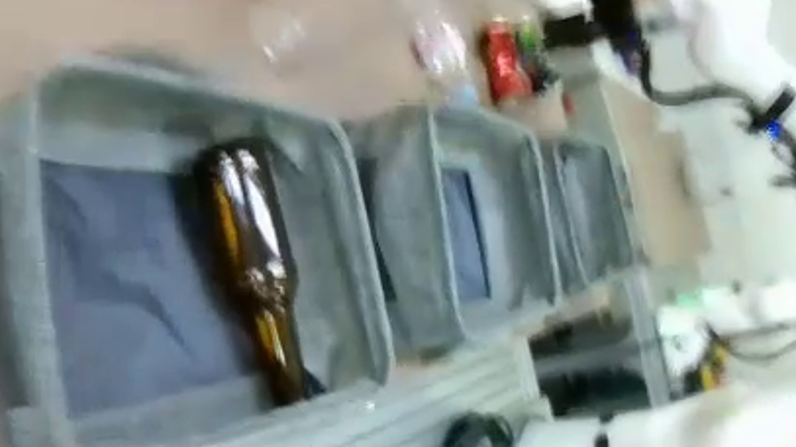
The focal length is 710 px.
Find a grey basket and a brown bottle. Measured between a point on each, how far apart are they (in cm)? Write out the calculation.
Grey basket: pixel (132, 122), depth ~ 45.4 cm
Brown bottle: pixel (238, 187), depth ~ 48.6 cm
Difference in the image plane ~ 8.1 cm
Depth difference = 48.6 - 45.4 = 3.2 cm
Straight-line distance = sqrt(difference in the image plane**2 + depth difference**2) = sqrt(8.1**2 + 3.2**2) = 8.7 cm
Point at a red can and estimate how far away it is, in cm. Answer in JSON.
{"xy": [506, 79], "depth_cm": 98.0}
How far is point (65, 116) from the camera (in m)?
0.411
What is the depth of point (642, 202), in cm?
185.0
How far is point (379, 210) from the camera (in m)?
0.604
